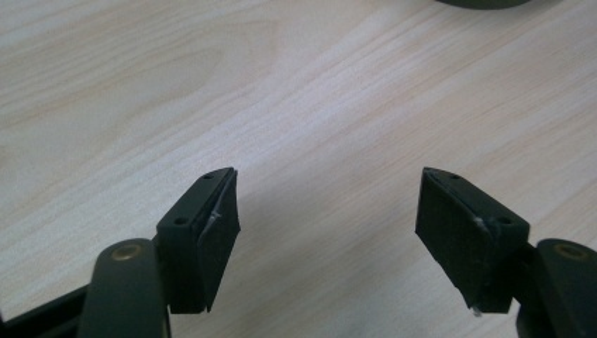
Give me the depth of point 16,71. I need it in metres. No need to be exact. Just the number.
0.13
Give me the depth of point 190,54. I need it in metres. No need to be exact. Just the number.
0.14
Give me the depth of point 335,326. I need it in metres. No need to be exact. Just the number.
0.13
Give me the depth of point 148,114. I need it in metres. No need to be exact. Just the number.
0.13
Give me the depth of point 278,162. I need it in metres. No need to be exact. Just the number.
0.13
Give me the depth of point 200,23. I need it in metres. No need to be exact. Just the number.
0.14
